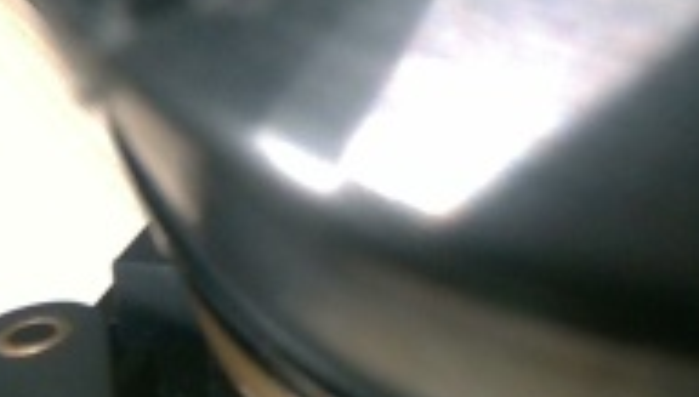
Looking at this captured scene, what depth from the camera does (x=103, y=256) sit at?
1.621 feet

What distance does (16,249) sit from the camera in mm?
494

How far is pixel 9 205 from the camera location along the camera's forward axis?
0.497 m

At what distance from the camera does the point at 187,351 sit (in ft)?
0.276

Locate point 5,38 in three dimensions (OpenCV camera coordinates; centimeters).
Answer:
(-20.6, -9.9, 50.8)

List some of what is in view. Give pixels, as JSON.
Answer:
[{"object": "jar", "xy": [642, 56]}]

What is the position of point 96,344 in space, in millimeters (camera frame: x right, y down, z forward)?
(-23, 13, 78)

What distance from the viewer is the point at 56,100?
50.3 centimetres

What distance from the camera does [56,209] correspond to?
1.629 feet

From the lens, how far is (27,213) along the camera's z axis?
496mm

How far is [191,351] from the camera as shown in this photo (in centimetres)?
8.4
